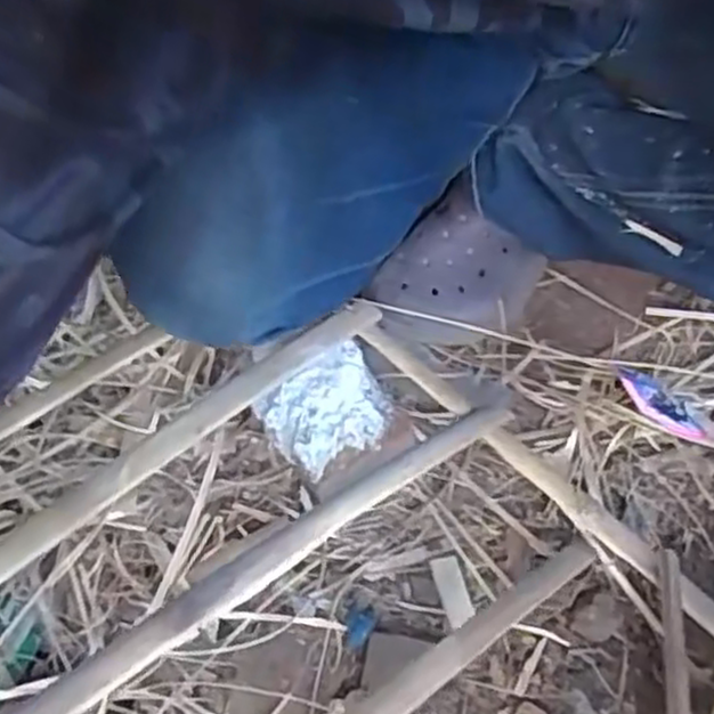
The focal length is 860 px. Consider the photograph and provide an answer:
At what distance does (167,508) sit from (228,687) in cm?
13.8

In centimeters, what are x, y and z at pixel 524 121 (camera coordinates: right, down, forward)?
(12.9, -18.1, 65.6)

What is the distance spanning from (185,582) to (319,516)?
13.3cm

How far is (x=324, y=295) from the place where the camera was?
0.493 meters

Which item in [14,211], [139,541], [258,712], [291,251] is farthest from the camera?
[139,541]

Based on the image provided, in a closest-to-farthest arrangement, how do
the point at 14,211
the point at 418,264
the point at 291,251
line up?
the point at 14,211, the point at 291,251, the point at 418,264

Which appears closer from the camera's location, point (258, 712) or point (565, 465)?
point (258, 712)

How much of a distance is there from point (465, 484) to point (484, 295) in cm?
16.1

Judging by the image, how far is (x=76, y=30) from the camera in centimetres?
20.5

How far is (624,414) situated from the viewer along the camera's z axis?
0.642 meters

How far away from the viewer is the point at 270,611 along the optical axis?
557 millimetres

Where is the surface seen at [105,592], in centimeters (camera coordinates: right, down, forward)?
(-16.1, 15.1, 55.1)

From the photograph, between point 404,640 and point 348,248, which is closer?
point 348,248

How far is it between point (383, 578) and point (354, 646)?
48 millimetres

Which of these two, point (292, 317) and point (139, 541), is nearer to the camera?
point (292, 317)

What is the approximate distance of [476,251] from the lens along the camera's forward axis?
27.43 inches

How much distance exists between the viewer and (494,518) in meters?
0.604

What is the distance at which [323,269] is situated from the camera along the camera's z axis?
0.477m

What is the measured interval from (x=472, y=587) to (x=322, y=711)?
12.6 cm

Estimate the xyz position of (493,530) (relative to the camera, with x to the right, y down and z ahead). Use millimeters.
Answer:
(95, 121, 599)

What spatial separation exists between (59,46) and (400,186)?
1.015 ft

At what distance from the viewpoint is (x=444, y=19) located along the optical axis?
12.61 inches

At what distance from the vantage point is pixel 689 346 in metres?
0.698
